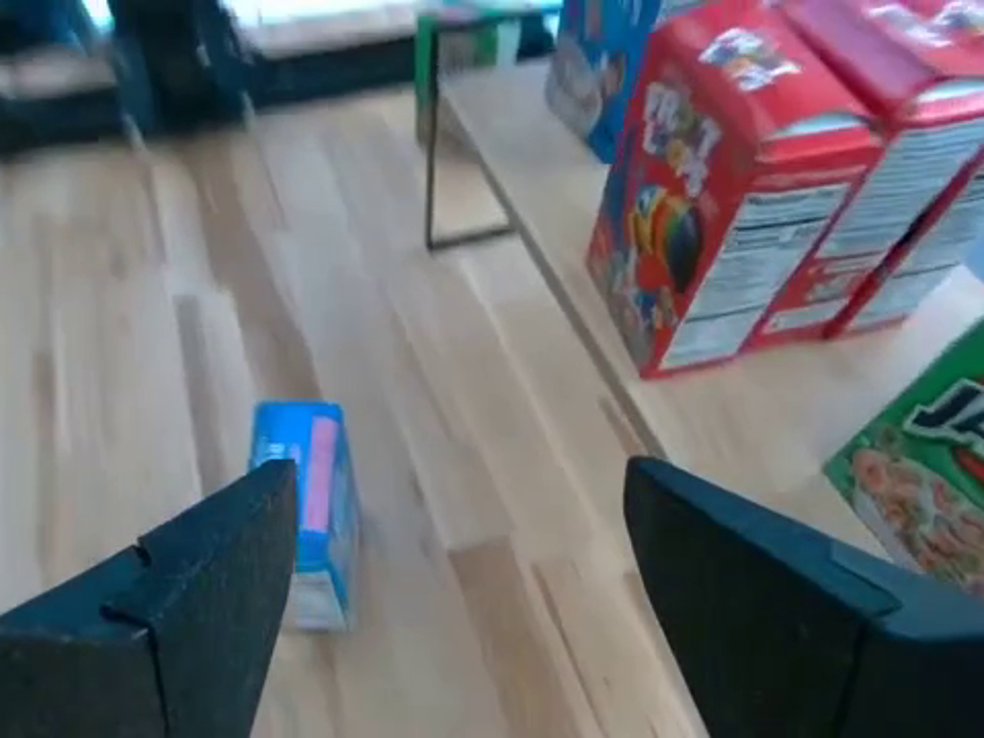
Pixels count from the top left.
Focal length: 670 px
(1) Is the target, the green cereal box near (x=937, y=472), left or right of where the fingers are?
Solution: Right.
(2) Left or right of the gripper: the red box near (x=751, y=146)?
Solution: Right.
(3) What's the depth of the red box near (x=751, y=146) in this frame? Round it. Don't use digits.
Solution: Nineteen centimetres.
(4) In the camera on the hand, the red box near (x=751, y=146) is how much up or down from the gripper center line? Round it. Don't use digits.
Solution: Up five centimetres.
